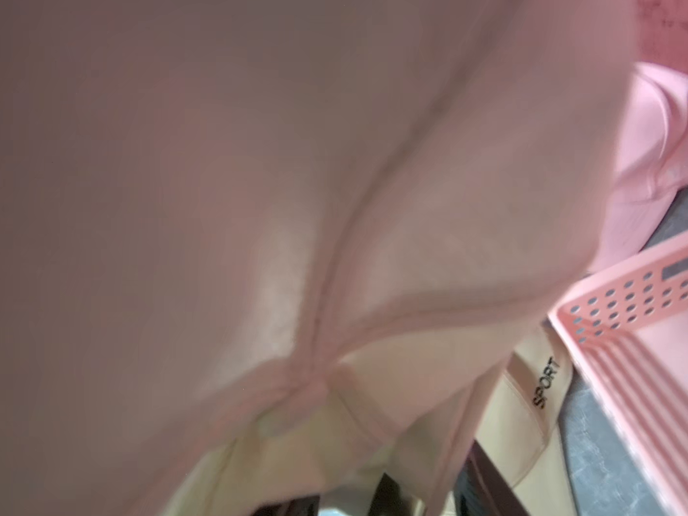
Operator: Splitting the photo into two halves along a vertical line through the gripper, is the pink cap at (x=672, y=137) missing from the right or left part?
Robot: Left.
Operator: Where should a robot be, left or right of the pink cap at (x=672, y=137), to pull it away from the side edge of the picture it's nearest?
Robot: Left.
